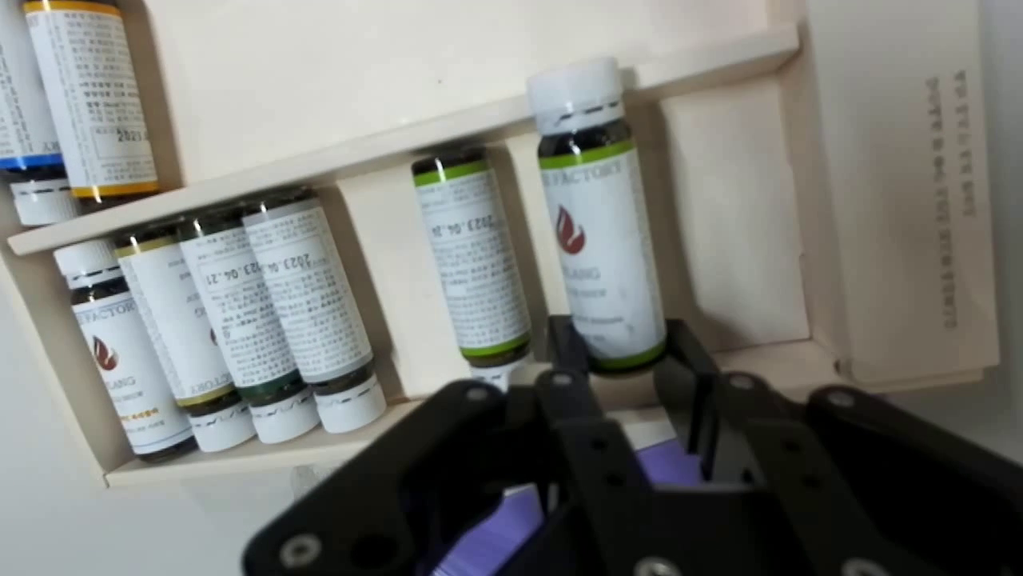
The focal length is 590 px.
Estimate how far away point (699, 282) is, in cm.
18.2
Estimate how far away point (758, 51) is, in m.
0.147
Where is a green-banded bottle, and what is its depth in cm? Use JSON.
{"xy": [604, 255], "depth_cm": 14.5}
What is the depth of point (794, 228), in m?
0.173
